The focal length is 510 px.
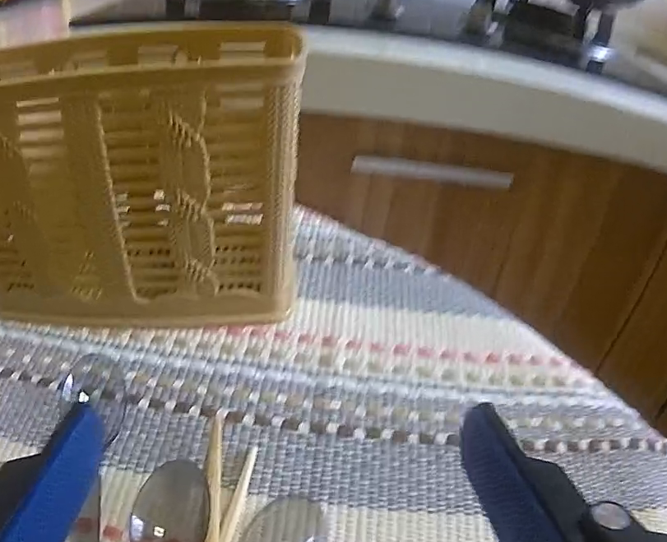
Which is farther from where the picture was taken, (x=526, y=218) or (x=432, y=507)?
(x=526, y=218)

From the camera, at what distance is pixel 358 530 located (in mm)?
186

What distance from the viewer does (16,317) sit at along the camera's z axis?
25.2 centimetres

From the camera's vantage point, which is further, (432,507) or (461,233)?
(461,233)

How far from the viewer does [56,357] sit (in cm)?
23.7

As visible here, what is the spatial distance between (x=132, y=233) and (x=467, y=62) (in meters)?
0.301

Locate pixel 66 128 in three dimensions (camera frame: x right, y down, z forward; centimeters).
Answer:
(-11.0, -6.1, 18.5)

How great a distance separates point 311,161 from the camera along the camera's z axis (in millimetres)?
420

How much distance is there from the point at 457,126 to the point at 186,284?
252 millimetres

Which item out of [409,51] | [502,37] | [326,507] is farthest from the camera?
[502,37]

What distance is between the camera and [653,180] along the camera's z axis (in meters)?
0.427

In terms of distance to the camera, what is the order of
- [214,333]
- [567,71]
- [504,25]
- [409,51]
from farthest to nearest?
[504,25]
[567,71]
[409,51]
[214,333]

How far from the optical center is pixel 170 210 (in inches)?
8.64

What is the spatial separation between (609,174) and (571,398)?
275mm

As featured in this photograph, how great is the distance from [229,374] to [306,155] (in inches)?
9.01

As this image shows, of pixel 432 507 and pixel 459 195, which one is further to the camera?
pixel 459 195

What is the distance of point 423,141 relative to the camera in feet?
1.326

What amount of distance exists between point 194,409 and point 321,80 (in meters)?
0.255

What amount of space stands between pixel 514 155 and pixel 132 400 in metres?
0.355

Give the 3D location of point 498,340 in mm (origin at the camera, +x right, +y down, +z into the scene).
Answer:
(94, 39, 275)

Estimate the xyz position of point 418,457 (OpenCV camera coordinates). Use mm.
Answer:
(39, 83, 215)

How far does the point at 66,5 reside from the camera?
0.544 metres

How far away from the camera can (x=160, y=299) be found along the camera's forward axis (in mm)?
252
